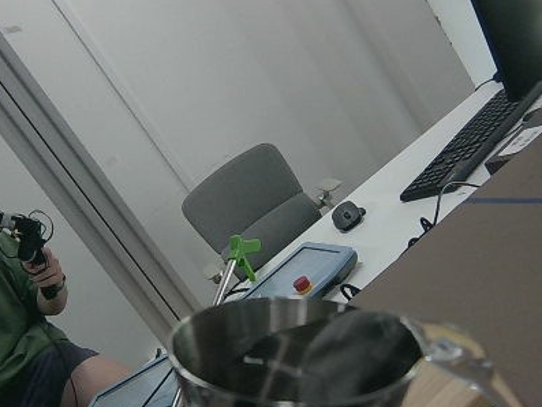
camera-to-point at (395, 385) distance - 0.166m
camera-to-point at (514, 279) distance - 0.630m
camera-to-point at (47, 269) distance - 1.403m
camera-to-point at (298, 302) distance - 0.216m
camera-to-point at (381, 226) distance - 1.261m
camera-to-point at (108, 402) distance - 1.222m
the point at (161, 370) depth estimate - 1.195m
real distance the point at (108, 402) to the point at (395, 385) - 1.165m
